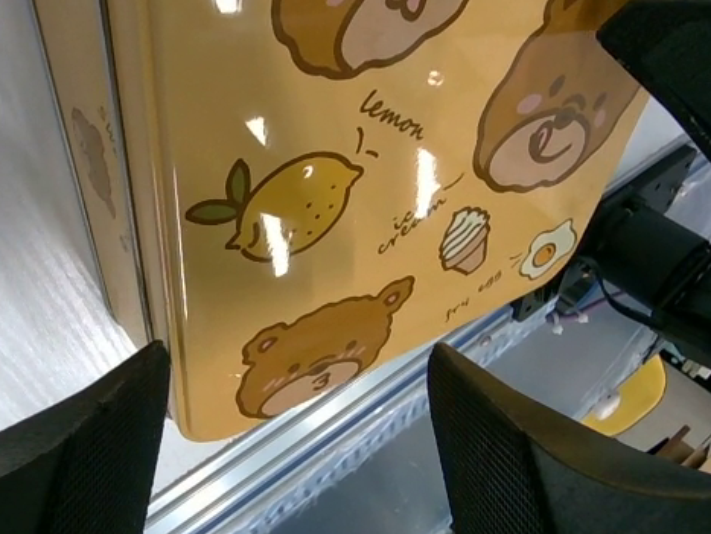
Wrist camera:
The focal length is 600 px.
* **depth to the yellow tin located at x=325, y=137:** 12 cm
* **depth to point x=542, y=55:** 16 cm
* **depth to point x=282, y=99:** 11 cm
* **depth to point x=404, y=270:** 18 cm
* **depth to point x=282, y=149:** 12 cm
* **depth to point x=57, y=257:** 18 cm
